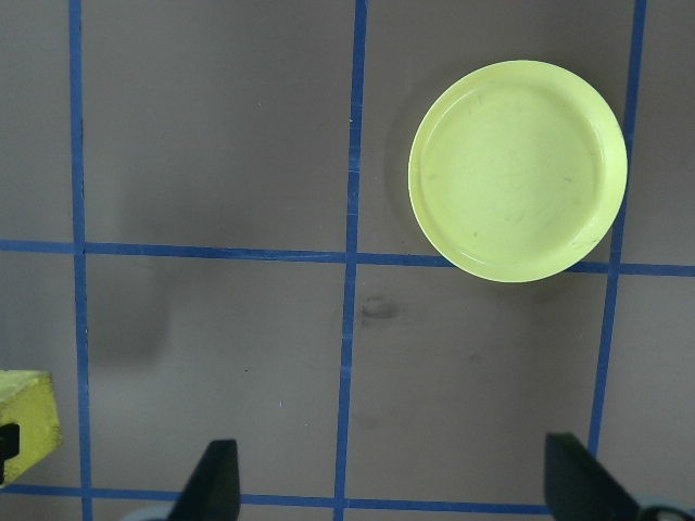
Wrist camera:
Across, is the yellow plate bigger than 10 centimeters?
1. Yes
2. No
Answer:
1. Yes
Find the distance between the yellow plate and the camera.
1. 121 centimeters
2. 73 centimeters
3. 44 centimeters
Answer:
3. 44 centimeters
